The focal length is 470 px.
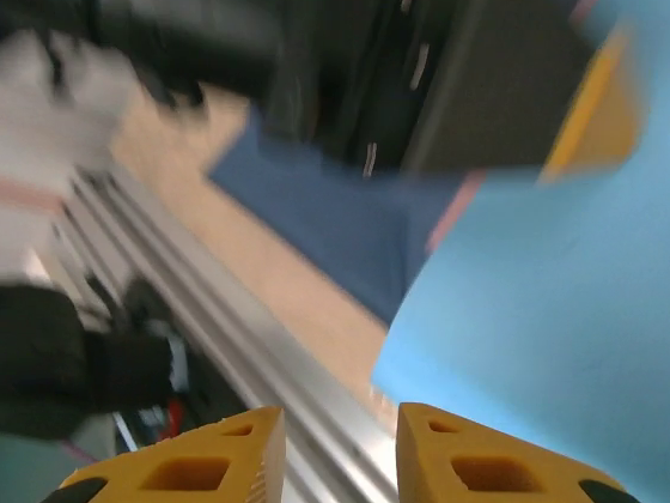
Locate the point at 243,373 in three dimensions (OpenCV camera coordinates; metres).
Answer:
(-0.063, 0.083, 0.323)

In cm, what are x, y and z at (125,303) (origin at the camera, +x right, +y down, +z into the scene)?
(-18.9, 4.7, 42.5)

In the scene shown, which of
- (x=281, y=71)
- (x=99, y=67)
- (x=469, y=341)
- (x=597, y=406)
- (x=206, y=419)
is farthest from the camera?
(x=99, y=67)

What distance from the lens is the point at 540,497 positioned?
2.35 inches

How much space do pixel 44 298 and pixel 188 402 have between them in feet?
0.41

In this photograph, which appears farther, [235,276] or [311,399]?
[235,276]

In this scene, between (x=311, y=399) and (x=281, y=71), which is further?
(x=311, y=399)

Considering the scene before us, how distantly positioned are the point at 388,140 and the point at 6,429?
265mm

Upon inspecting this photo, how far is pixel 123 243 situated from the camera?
46.3 centimetres

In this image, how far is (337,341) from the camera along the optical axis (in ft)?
0.90

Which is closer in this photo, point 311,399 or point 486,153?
point 486,153

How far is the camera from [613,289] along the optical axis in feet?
0.43

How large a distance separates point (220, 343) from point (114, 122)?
0.35 meters

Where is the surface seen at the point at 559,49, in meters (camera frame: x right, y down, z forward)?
(0.052, -0.046, 0.108)

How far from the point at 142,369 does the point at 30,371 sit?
0.258 ft

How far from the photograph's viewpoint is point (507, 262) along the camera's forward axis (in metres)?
0.15

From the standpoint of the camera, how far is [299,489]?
0.28 m

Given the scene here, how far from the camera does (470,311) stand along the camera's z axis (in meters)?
0.16

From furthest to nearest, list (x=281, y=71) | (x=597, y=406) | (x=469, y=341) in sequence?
1. (x=469, y=341)
2. (x=597, y=406)
3. (x=281, y=71)

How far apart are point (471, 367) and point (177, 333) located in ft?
0.90

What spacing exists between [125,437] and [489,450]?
40.0cm

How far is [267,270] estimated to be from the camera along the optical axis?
0.32m

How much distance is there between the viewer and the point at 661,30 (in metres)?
0.14
